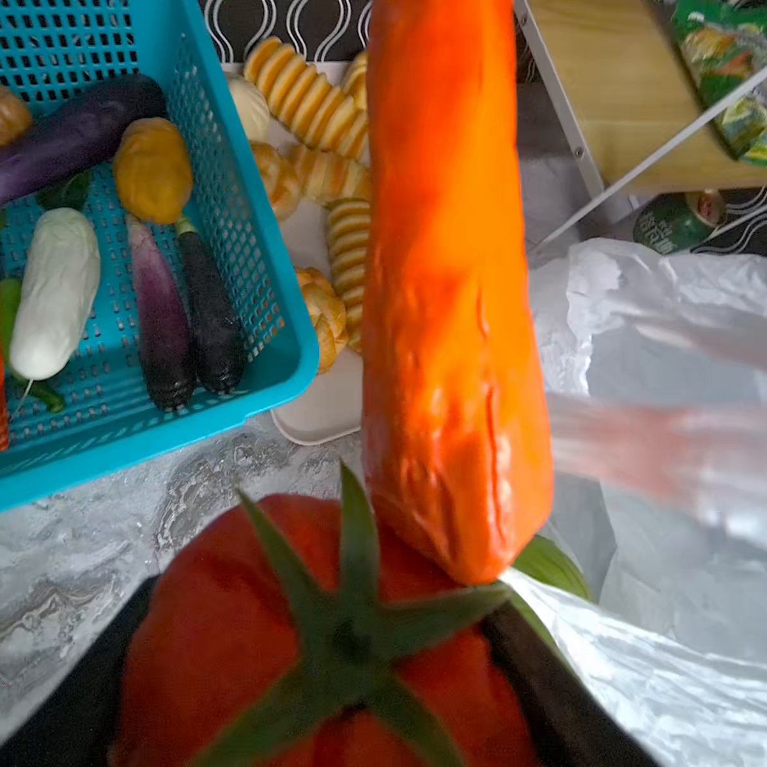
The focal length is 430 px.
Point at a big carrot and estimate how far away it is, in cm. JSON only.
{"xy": [444, 298], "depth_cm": 7.3}
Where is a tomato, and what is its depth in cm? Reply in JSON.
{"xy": [238, 636], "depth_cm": 6.5}
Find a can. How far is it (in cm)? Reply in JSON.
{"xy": [670, 222], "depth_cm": 44.8}
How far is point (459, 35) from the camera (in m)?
0.07
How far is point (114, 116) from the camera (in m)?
0.36
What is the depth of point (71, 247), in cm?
32.0
